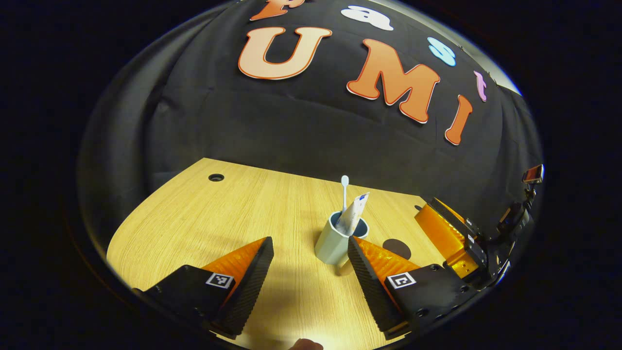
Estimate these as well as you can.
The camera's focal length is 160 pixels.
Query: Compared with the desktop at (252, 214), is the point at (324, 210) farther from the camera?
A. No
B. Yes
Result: B
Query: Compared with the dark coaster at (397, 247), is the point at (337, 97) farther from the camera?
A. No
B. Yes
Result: B
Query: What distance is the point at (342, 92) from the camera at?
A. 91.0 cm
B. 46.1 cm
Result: B
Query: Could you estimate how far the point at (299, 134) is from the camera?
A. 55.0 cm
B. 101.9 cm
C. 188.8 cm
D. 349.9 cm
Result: A
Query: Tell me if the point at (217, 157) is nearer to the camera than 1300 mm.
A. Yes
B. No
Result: A
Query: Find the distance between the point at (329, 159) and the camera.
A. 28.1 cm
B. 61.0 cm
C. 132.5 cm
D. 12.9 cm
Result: B
